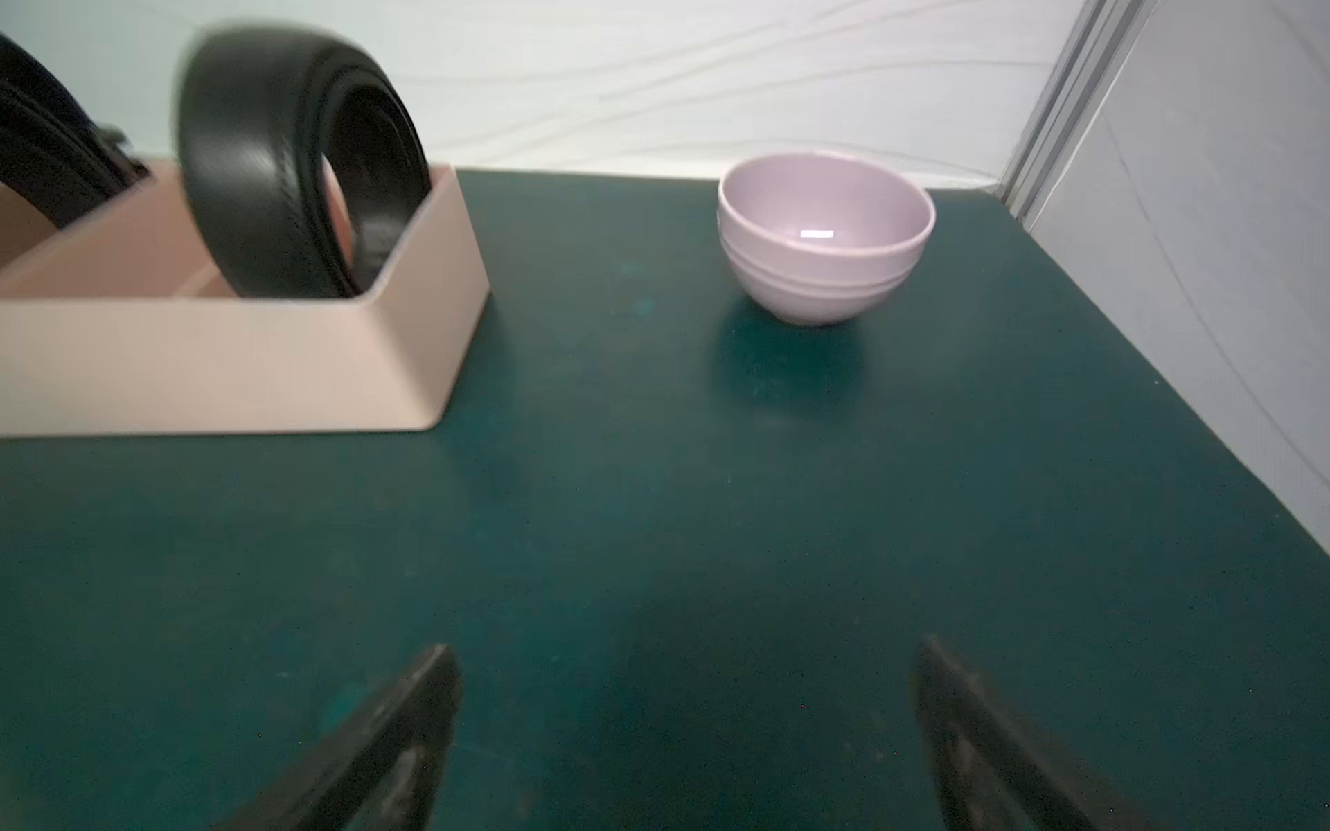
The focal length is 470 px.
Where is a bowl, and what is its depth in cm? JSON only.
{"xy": [824, 220], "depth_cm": 31.6}
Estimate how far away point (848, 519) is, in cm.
21.3
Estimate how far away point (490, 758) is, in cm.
14.9
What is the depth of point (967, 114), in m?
0.406
